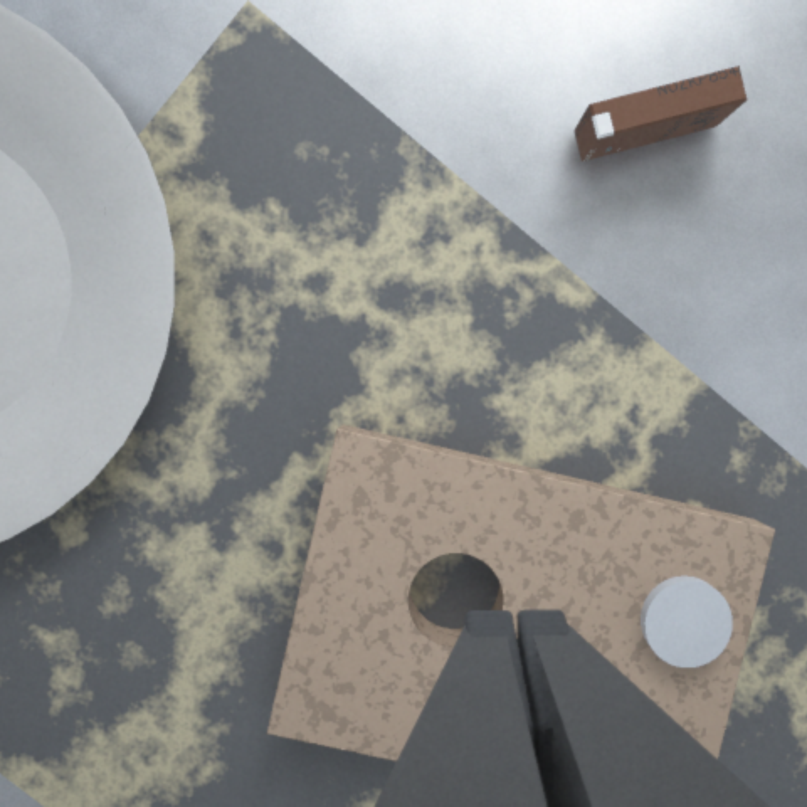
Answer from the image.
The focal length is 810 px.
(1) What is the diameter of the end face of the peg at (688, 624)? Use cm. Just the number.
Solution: 3.0
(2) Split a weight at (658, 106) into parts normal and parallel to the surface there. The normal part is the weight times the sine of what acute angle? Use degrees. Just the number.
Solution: 90
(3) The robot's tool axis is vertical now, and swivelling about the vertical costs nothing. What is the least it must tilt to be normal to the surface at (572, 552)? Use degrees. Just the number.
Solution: 0
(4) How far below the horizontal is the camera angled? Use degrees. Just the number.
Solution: 86
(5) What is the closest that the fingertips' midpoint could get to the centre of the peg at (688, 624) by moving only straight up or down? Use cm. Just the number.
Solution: 8.3
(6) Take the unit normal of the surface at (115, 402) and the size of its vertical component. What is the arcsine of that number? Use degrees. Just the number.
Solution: 64
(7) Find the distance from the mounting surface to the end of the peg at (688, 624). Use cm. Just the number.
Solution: 0.6
